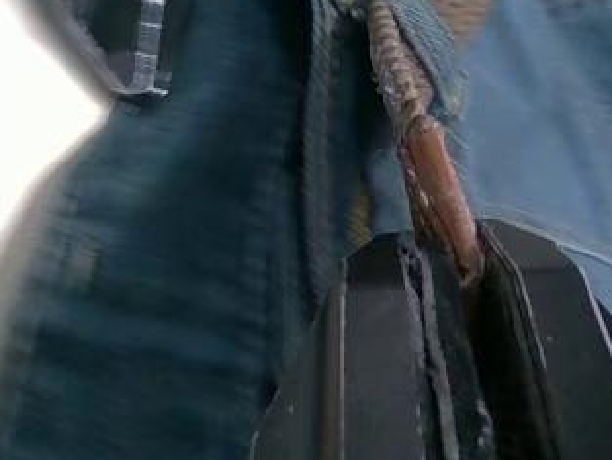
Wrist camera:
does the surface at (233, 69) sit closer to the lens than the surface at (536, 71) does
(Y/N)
Y
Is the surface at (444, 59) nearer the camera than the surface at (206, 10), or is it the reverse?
the surface at (444, 59)
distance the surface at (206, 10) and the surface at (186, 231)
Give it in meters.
~0.057 m
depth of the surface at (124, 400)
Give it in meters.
~0.129 m
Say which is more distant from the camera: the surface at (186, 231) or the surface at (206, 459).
the surface at (186, 231)
